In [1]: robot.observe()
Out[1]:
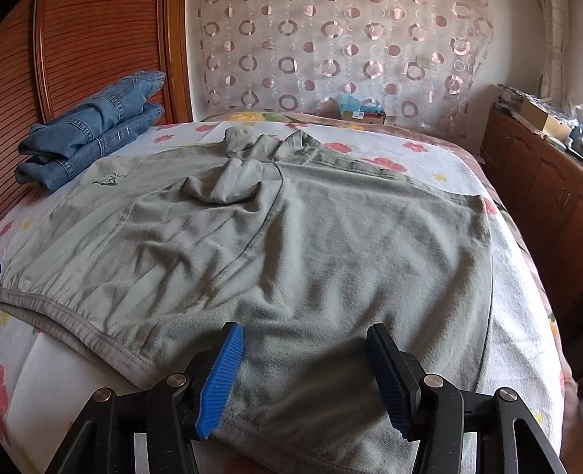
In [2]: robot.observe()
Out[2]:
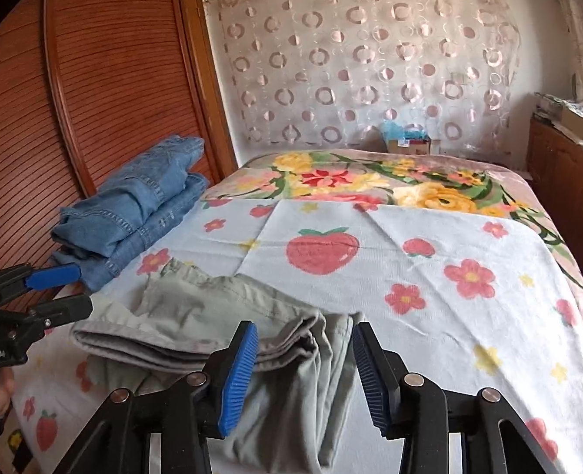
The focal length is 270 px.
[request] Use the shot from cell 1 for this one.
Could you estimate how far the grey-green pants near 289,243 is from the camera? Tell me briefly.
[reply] Somewhere near 6.6 in.
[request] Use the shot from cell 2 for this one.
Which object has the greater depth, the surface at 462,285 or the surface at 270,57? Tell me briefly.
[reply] The surface at 270,57, by depth.
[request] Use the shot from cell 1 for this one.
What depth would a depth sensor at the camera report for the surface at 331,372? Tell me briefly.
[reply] Its depth is about 4.0 in.
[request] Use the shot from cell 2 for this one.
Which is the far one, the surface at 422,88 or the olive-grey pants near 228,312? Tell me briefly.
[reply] It would be the surface at 422,88.
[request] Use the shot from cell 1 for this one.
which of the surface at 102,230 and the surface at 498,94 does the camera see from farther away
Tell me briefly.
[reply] The surface at 498,94 sits farther back.
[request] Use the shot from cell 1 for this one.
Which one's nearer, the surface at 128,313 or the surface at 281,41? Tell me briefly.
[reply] It looks like the surface at 128,313 is nearer.
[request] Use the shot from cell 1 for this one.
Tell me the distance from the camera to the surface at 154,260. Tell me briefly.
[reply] Its depth is about 6.2 in.
